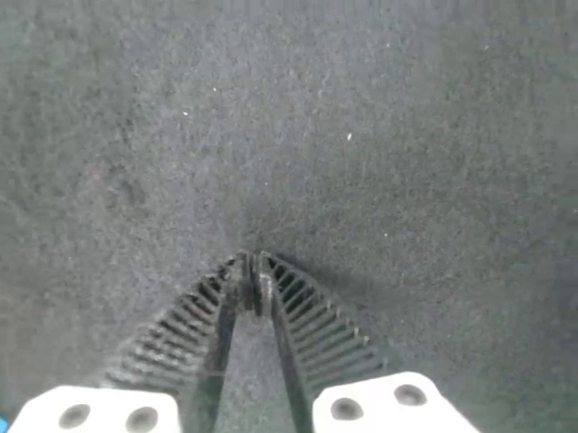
<question>Estimate depth: point (539, 305). Round it.</question>
<answer>12 cm</answer>
<question>Guess how far point (535, 391) is from the lens. Round it.</question>
<answer>13 cm</answer>
<question>Check whether the distance from the camera to point (483, 177) exceeds 6.4 cm.</question>
<answer>Yes</answer>
